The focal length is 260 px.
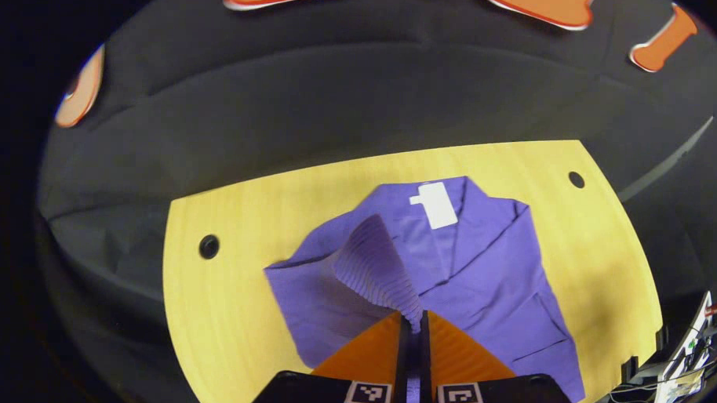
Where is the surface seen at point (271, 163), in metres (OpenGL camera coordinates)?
(-0.175, 0.085, -0.472)

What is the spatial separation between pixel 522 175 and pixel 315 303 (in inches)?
20.75

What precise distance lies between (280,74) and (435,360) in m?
0.335

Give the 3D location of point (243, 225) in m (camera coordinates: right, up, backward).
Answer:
(-0.246, -0.052, -0.493)

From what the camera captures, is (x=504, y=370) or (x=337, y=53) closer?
(x=504, y=370)

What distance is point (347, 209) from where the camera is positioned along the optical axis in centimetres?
49.3

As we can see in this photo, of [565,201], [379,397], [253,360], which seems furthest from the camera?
[565,201]

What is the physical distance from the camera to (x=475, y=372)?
68 millimetres

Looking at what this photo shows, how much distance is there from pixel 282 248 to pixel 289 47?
37.9 cm

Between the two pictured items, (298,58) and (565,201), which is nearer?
(298,58)

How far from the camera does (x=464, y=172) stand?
1.672 feet

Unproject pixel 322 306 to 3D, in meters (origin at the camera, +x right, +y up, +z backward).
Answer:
(-0.061, -0.174, -0.342)

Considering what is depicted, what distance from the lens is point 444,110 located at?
0.384 meters

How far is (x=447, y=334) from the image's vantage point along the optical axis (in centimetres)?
10.5

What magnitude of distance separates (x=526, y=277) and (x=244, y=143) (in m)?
0.573

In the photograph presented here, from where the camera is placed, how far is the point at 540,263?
0.378 meters

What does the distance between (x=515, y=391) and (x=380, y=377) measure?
0.050 meters

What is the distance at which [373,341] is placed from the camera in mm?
104

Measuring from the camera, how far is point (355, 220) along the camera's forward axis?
465 mm

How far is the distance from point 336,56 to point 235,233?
418 mm

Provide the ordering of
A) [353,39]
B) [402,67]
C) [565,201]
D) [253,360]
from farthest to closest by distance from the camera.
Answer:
[565,201] > [253,360] > [402,67] > [353,39]

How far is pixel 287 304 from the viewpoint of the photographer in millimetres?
372
